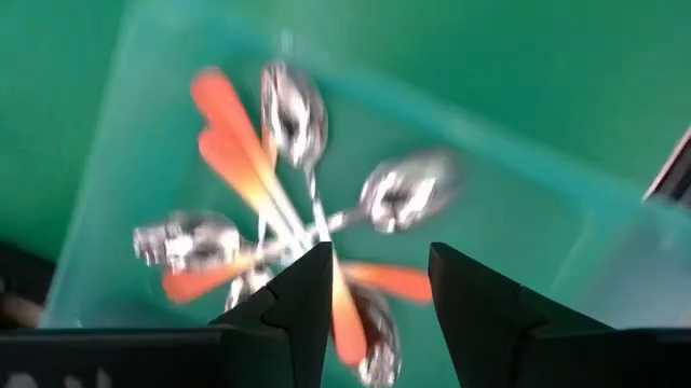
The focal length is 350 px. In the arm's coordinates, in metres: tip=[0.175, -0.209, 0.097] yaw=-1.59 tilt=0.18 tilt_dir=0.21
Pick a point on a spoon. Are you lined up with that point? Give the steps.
Spoon: at (294, 114)
Where the gripper would land: (374, 206)
Error right in the image: about -0.042 m
Error up in the image: about 0.048 m
Image right, in the arm's axes = (cos(yaw), sin(yaw)) = (cos(-1.59), sin(-1.59)) = (-0.019, -1.000)
Image up, in the arm's axes = (-sin(yaw), cos(yaw)) = (1.000, -0.019)
Move = error right * image right + error up * image up = -0.042 * (-0.019, -1.000) + 0.048 * (1.000, -0.019) = (0.049, 0.041) m
Target = tip + move = (0.175, -0.209) + (0.049, 0.041) = (0.224, -0.168) m
Distance to move = sqrt(0.049^2 + 0.041^2) = 0.064 m
Lined up (within 0.02 m)? 0.064 >= 0.02, so no
